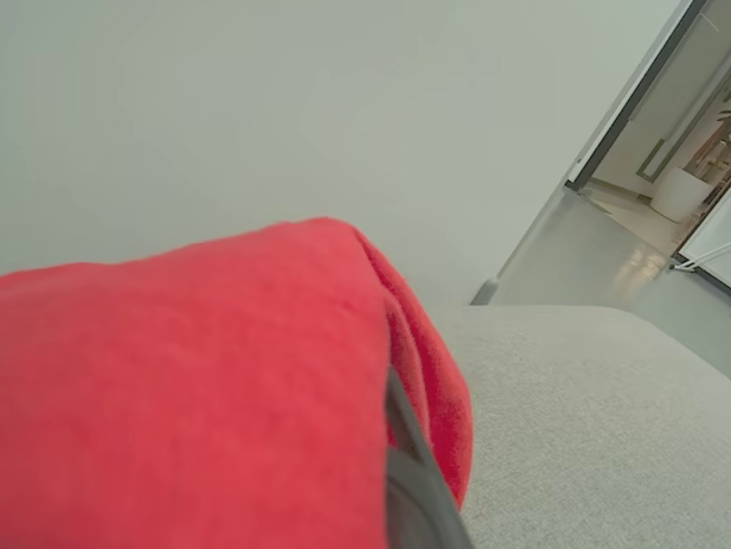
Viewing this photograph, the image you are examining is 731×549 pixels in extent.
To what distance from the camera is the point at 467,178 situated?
920mm

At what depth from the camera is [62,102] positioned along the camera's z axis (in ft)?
1.731

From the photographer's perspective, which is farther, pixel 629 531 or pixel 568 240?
pixel 568 240

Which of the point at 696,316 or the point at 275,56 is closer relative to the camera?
the point at 275,56

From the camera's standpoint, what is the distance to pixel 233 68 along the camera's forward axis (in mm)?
608

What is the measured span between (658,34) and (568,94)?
162mm

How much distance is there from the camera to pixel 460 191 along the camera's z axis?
930mm

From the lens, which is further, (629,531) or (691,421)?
(691,421)

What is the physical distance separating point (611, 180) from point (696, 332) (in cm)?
202.5

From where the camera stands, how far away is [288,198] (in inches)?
29.07

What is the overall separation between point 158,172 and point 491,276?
2.245 feet

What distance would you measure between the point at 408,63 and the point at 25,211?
0.454 metres

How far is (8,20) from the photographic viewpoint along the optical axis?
47.3cm

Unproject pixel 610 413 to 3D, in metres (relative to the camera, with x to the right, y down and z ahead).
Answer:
(0.224, 0.126, 0.531)

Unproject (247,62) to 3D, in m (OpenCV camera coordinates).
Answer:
(-0.119, -0.209, 0.611)

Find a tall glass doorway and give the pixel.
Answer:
(672, 57)

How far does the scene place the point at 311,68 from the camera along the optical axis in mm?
659

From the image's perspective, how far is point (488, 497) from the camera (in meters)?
0.347
